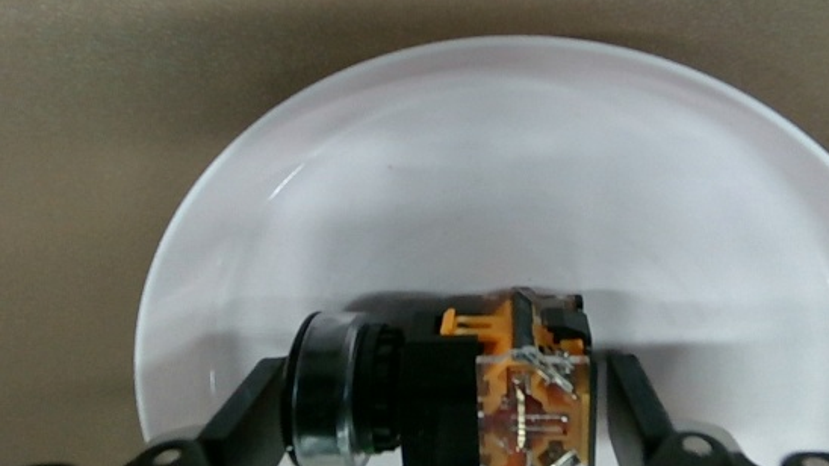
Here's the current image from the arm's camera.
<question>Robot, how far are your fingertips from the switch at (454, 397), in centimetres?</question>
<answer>about 3.5 cm</answer>
